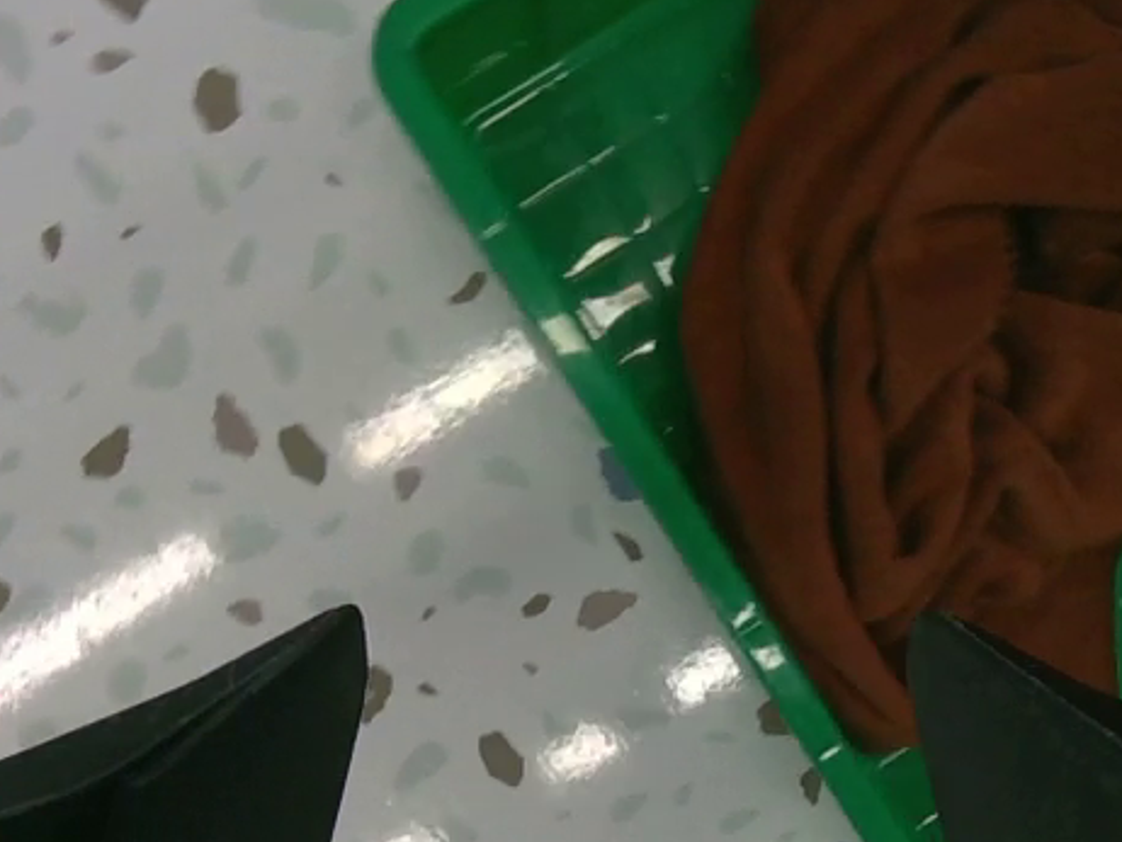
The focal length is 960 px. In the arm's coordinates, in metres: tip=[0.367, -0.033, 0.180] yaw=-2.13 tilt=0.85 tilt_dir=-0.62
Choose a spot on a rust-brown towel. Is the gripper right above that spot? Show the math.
Rust-brown towel: at (1038, 272)
Going straight down, the gripper lands at: (604, 559)
Offset right in the picture ≈ 0.115 m
Offset up in the picture ≈ 0.082 m
Picture right, in the arm's axes = (cos(yaw), sin(yaw)) = (cos(-2.13), sin(-2.13)) = (-0.531, -0.848)
Picture up, in the arm's axes = (-sin(yaw), cos(yaw)) = (0.848, -0.531)
Move = offset right · picture right + offset up · picture up = 0.115 · (-0.531, -0.848) + 0.082 · (0.848, -0.531) = (0.008, -0.141) m
Goal = tip + move = (0.367, -0.033) + (0.008, -0.141) = (0.375, -0.174) m
Distance to move = √(0.008² + (-0.141)²) = 0.141 m
Lined up (within 0.02 m)? 0.141 ≥ 0.02, so no
